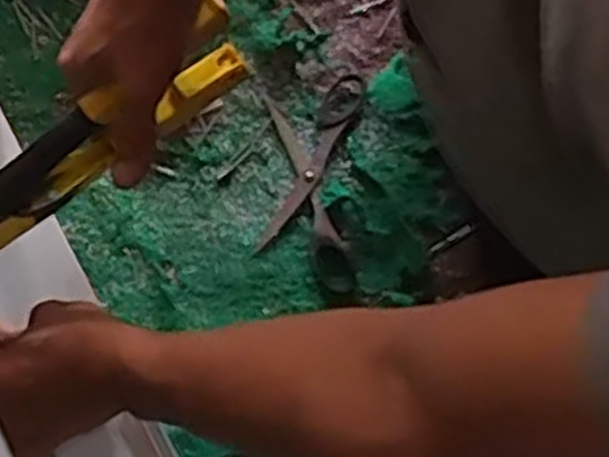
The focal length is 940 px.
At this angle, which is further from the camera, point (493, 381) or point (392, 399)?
point (392, 399)

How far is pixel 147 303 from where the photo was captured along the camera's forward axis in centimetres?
67.1

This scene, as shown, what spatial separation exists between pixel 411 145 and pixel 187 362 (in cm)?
29.5

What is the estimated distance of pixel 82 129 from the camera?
0.56 m

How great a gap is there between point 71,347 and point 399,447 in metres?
0.25

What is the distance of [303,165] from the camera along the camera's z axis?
704 mm

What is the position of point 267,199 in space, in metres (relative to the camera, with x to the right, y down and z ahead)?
(-0.028, -0.021, 0.696)

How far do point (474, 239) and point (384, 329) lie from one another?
0.31 m

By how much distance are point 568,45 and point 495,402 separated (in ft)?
0.40

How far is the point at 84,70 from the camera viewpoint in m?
0.53

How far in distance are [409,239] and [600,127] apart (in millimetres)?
396

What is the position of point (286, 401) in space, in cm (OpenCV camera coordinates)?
(-0.9, 7.7, 42.5)

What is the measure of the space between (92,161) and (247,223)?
0.476 ft

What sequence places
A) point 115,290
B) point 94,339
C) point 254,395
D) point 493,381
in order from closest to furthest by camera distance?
point 493,381 → point 254,395 → point 94,339 → point 115,290

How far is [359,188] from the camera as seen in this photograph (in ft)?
2.30

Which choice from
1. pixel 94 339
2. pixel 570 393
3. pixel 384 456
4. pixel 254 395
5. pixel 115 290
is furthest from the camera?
pixel 115 290

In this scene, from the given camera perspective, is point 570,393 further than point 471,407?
No

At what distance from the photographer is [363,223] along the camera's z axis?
0.70m

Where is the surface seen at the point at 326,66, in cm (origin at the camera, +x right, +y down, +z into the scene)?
(1.7, -12.5, 72.4)

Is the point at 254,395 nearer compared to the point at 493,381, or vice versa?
the point at 493,381

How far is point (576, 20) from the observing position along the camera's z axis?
11.44 inches

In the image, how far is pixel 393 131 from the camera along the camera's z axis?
712 millimetres

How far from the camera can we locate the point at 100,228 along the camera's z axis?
68.1cm
